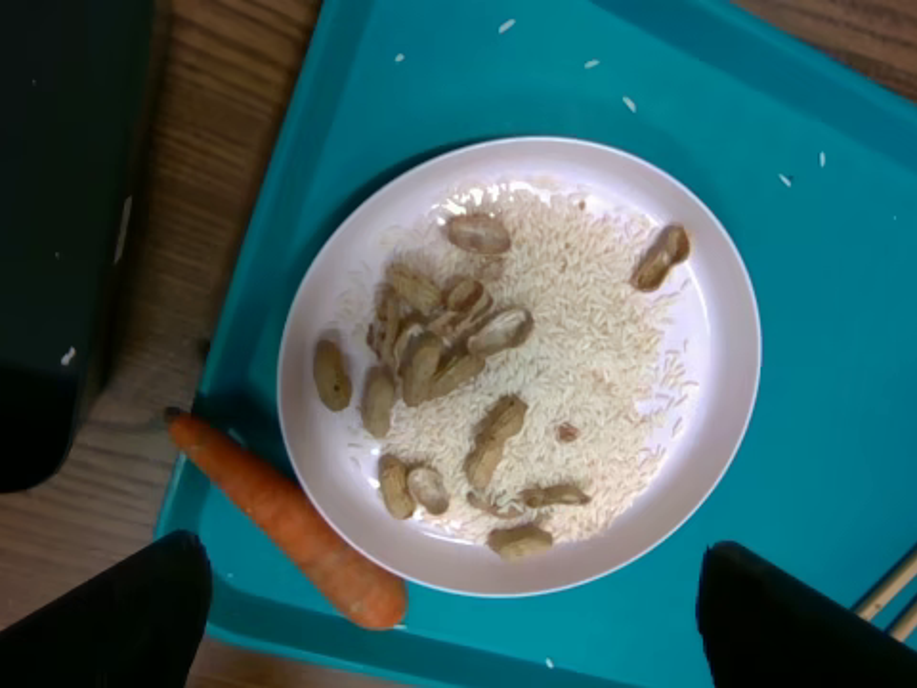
Tell me if the carrot is wider than 0.4 in.

Yes

longest dimension the carrot

4.9 in

To pick up the white bowl, how wide is it across?

7.2 in

How far away does the carrot sit from the point where this was shot?

9.6 in

